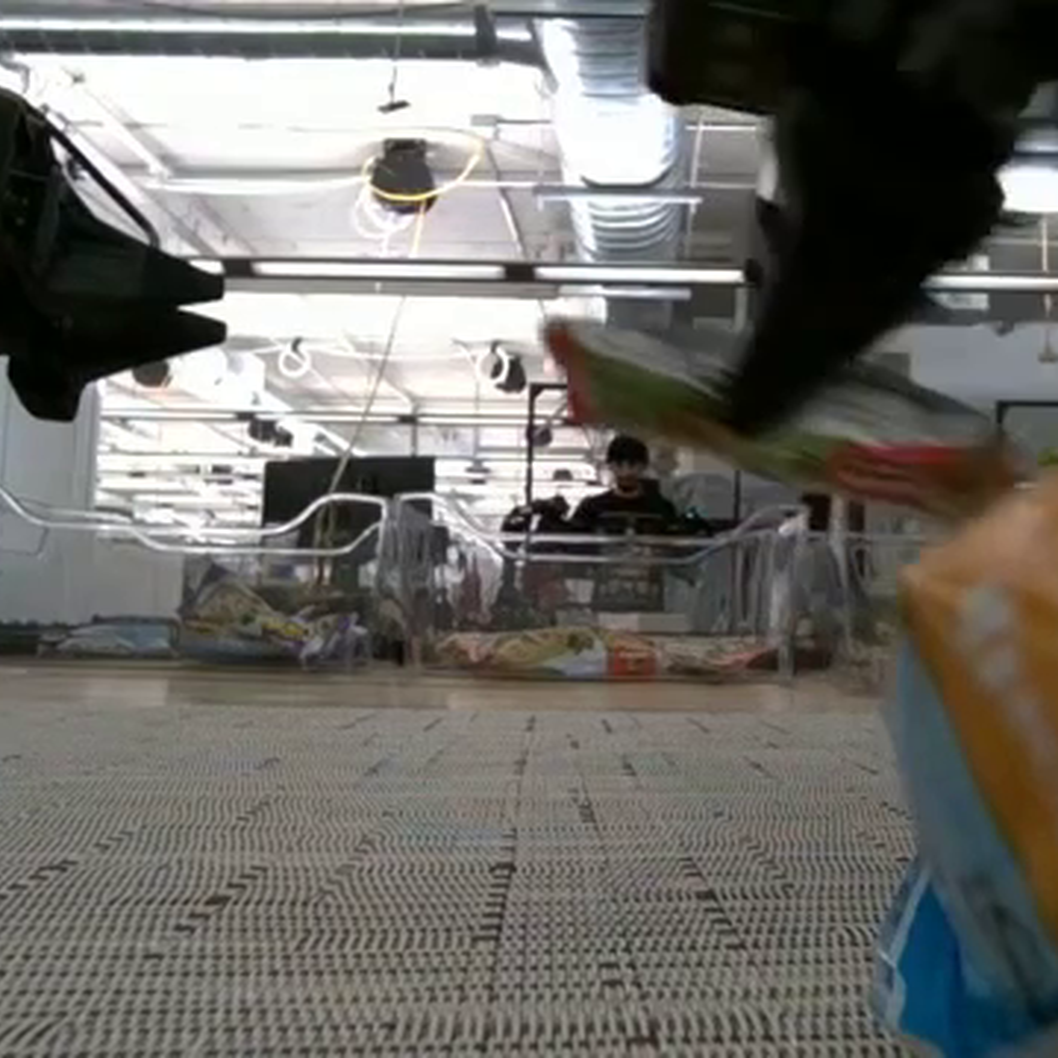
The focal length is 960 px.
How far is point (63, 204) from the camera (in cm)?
41.4
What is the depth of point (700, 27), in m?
0.26
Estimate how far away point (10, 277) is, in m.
0.42
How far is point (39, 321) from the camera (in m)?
0.47
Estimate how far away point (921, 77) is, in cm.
21.8
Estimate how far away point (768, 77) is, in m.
0.28
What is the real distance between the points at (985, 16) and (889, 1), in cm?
5.7
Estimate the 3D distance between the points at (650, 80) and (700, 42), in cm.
2.1
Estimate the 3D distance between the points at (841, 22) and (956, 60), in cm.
4.4
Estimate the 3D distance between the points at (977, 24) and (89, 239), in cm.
38.7
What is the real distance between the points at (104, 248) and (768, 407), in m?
0.34
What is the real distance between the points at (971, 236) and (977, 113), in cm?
2.8
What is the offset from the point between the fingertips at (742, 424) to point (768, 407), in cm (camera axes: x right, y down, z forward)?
0.6, -0.3, -1.0
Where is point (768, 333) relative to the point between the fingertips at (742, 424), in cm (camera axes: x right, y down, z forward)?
0.5, -2.2, -1.2
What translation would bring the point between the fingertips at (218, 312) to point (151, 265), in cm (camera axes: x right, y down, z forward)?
-1.5, -1.3, -3.5
